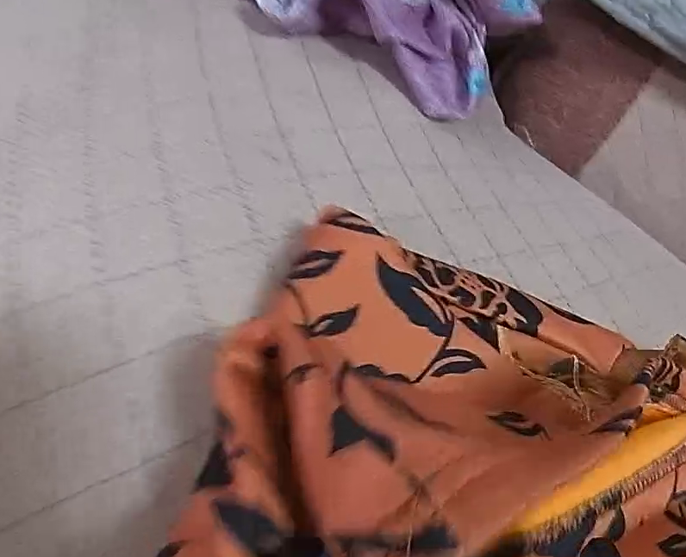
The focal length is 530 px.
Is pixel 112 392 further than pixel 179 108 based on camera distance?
No

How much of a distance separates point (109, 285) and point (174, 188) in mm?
58

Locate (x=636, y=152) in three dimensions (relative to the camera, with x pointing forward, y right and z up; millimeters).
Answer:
(422, 256, 129)

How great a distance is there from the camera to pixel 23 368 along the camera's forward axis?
0.491ft

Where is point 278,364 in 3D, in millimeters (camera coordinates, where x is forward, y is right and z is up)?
(157, -19, -25)

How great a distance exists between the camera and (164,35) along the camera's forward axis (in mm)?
292

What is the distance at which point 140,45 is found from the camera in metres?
0.279

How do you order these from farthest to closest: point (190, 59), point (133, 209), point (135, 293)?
point (190, 59)
point (133, 209)
point (135, 293)

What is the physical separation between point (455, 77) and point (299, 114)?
116mm

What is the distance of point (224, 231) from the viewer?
215mm

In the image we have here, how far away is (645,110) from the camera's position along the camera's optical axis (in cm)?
40.1

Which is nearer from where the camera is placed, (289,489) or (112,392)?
(289,489)

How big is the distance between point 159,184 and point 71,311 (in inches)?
2.84

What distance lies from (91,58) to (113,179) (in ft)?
0.356

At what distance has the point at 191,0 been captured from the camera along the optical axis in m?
0.327

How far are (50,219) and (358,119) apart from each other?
180 mm

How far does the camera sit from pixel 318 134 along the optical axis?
0.917 feet

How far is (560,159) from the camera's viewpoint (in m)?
0.449

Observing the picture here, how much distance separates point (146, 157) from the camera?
0.226 m

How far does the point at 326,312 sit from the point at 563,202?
0.248 m

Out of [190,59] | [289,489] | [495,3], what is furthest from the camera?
[495,3]

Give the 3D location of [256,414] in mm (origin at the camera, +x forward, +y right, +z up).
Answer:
(145, -25, -37)

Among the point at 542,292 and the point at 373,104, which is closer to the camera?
the point at 542,292
